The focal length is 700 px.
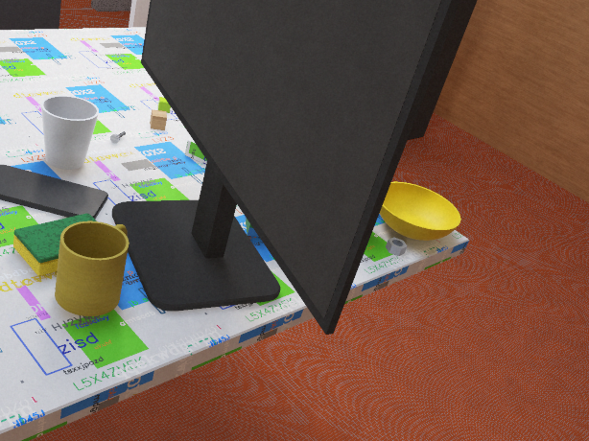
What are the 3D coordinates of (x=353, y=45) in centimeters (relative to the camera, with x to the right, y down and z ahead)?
(4.8, -14.2, 56.9)

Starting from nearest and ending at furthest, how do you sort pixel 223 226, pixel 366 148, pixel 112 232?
pixel 366 148 < pixel 112 232 < pixel 223 226

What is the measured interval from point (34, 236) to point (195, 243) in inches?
7.87

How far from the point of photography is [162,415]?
1.708m

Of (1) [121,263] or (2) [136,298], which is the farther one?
(2) [136,298]

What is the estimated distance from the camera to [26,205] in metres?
0.889

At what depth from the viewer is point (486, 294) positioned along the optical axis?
2.567 metres

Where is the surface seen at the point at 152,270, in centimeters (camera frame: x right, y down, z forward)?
(-17.1, 6.0, 83.3)

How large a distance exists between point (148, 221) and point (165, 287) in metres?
0.135

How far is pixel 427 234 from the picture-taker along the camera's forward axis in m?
1.040

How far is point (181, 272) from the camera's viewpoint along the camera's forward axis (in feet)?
2.771

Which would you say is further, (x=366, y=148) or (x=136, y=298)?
(x=136, y=298)

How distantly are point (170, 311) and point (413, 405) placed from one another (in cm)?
134.1

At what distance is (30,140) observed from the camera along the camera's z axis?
103.3cm

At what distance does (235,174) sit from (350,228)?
0.228 meters

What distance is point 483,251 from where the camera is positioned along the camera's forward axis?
9.308 ft

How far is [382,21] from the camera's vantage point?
1.756 feet

